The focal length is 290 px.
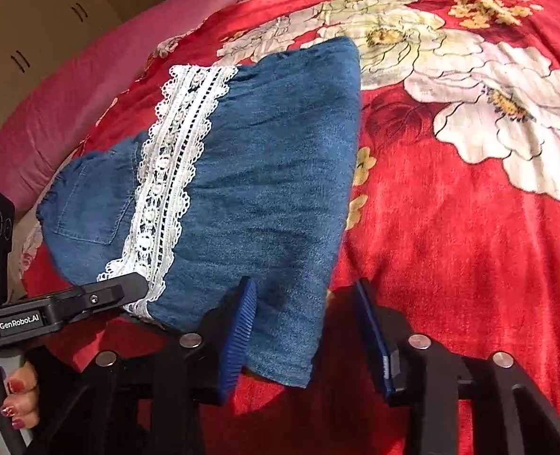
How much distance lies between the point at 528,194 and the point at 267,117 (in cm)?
15.5

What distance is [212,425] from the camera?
0.123m

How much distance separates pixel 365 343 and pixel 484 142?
4.69 inches

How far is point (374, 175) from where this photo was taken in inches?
5.65

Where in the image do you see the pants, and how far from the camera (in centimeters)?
(259,166), 16.0 centimeters

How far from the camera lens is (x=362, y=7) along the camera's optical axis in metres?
0.273

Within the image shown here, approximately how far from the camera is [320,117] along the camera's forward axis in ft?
0.506

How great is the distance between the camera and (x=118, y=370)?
6.7cm

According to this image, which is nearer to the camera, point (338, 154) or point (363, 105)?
point (338, 154)

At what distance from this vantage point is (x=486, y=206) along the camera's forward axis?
0.106 meters

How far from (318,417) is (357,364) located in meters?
0.030

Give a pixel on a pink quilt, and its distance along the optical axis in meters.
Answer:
(84,90), 0.561 meters

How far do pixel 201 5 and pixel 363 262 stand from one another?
0.897m

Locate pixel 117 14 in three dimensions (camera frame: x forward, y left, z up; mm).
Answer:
(2019, 1725, 2114)

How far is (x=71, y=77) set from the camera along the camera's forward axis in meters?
0.540

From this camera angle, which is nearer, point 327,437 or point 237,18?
point 327,437

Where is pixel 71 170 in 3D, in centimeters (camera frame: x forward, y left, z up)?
(25.9, 23.5, 5.9)

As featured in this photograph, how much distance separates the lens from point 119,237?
0.207 meters

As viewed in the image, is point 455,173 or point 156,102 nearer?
point 455,173
